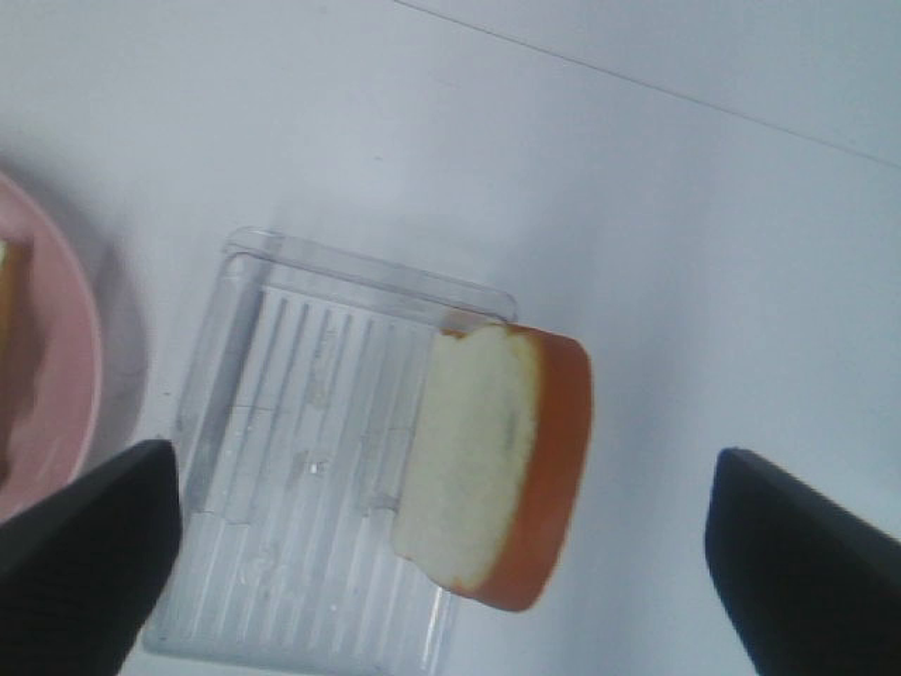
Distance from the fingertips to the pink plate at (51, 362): 0.26 m.
